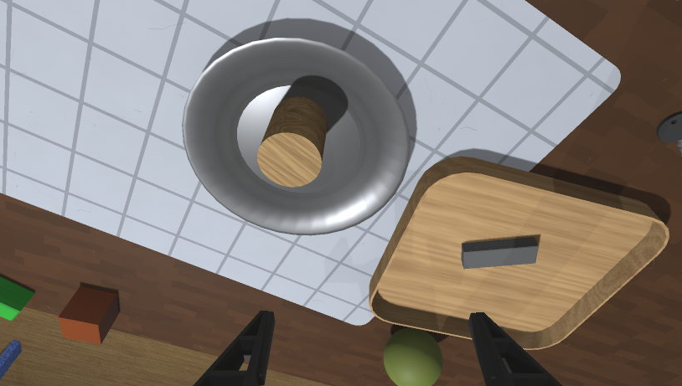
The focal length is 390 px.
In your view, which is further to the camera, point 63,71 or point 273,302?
point 273,302

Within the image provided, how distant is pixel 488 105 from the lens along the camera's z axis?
0.965 feet

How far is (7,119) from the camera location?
1.050ft

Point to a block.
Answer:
(499, 253)

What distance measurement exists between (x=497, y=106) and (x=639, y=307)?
312 mm

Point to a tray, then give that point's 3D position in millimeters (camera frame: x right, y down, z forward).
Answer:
[515,295], at (186, 109, 421)

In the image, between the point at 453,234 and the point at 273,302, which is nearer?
the point at 453,234

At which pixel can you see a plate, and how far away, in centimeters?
[245, 112], 30.2 centimeters

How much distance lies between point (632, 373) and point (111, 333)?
6.874 ft

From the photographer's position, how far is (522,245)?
14.26 inches

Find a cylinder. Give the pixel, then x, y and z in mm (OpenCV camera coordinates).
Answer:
[293, 142], at (-31, -32, 254)

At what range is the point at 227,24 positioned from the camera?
0.267 m

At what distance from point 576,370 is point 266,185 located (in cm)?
47.1

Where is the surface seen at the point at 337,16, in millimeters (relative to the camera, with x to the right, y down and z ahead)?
(-3, -117, 261)

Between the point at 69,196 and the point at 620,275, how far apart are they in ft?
1.728

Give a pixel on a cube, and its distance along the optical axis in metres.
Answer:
[89, 315], 0.430 metres

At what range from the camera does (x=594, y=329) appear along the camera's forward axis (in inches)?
18.00

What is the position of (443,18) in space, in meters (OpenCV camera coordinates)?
(0.067, -0.115, 0.259)

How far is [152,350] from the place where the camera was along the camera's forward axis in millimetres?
1989

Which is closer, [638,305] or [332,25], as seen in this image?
[332,25]

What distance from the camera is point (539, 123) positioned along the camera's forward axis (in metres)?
0.302

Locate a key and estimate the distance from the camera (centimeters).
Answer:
[679,132], 29.8 centimeters

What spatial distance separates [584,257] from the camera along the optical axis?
15.05 inches
